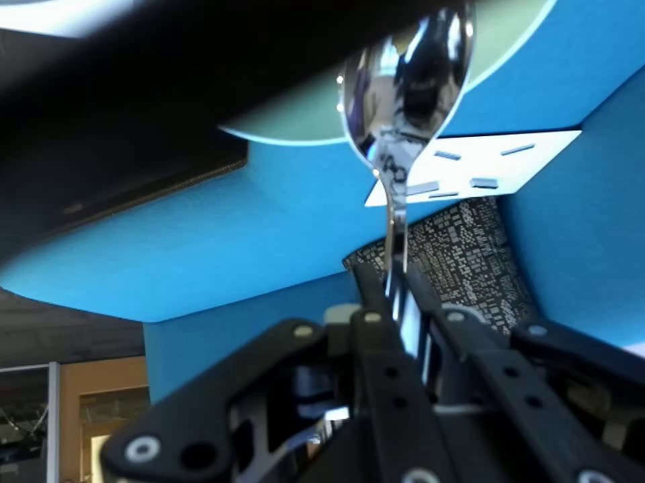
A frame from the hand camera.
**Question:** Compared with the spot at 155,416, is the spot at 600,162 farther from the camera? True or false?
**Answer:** true

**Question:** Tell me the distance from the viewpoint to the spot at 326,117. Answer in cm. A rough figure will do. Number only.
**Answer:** 25

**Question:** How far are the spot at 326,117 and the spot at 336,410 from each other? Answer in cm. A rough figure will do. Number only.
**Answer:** 16

